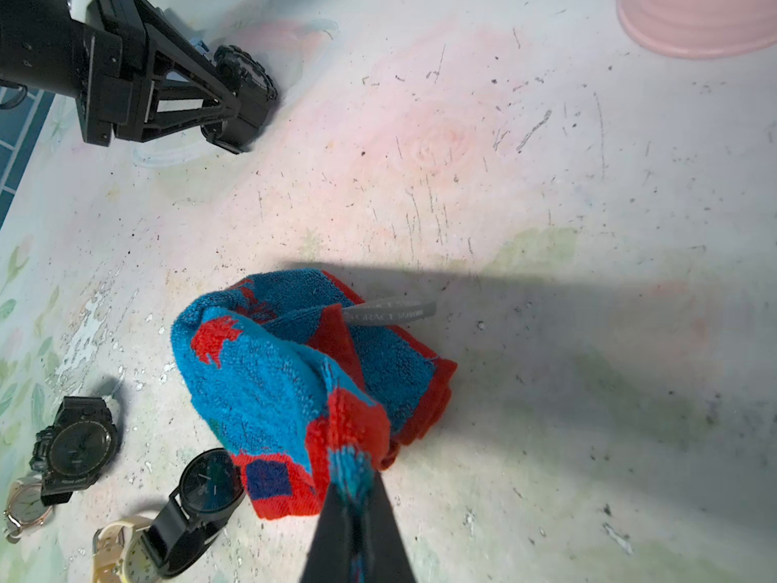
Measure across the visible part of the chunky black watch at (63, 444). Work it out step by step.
Physical size ≈ 5.2 cm
Endpoints: (43, 429), (99, 472)
Apparent size = √((99 - 43)² + (472 - 429)²) = 71 px
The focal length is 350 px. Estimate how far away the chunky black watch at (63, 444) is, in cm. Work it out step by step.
Distance from the camera = focal length · physical size / apparent size = 350 · 5.2 / 71 = 25.6 cm
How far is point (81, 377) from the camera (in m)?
0.342
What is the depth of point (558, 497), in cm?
15.8
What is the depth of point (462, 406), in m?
0.186
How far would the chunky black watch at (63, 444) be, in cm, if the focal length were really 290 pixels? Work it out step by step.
Distance from the camera = focal length · physical size / apparent size = 290 · 5.2 / 71 = 21.2 cm
